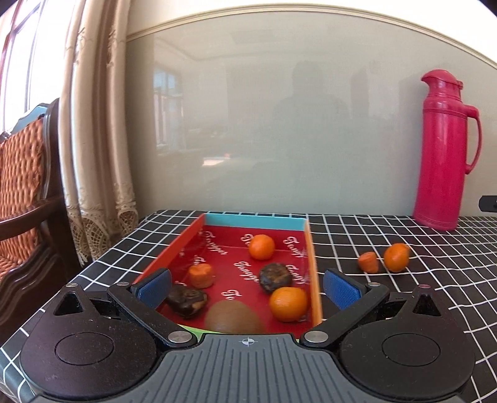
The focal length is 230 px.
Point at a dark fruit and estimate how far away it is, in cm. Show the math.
Location: (275, 276)
Opposite edges: (259, 282), (289, 271)
Span in the image = sqrt((289 - 259)**2 + (282 - 271)**2) = 32 px
Real span ~ 3.7 cm
Depth = focal length * real span / span in the image = 230 * 3.7 / 32 = 26.6 cm
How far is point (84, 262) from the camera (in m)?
0.512
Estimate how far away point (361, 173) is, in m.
0.503
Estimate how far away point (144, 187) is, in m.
0.610
